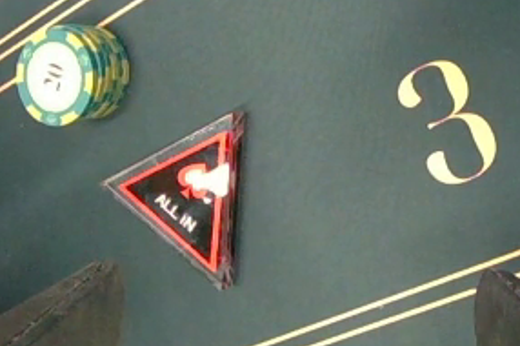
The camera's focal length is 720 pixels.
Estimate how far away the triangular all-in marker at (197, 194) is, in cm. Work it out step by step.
Real span ≈ 5.4 cm
Edges: (172, 146), (233, 261)
Span in pixels = √((233 - 172)² + (261 - 146)²) = 130 px
Depth = focal length × real span / span in pixels = 720 × 5.4 / 130 = 29.9 cm
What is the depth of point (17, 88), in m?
0.325
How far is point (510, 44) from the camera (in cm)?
24.2
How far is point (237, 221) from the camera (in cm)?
28.9
